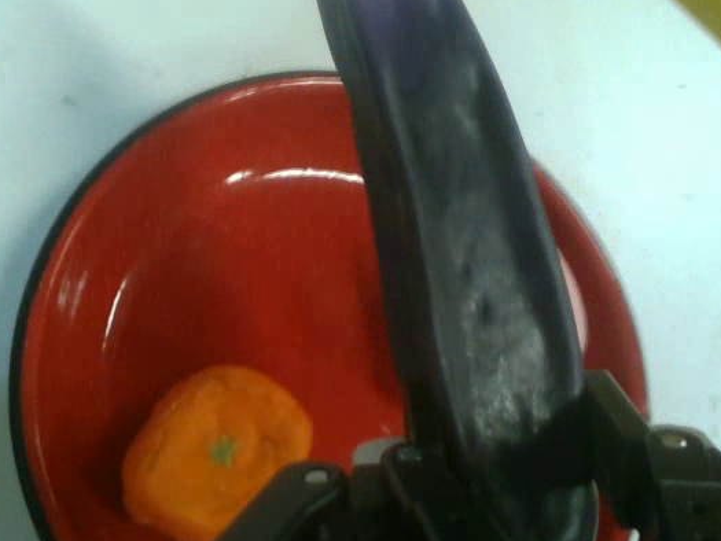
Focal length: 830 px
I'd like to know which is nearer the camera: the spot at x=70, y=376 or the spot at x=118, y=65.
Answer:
the spot at x=70, y=376
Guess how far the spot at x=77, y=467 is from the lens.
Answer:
~277 mm
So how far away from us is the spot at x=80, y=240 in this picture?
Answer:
~283 mm
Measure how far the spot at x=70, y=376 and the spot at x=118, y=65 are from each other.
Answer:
~130 mm
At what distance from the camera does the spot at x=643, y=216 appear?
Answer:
~414 mm
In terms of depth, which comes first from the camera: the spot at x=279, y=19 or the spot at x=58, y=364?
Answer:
the spot at x=58, y=364
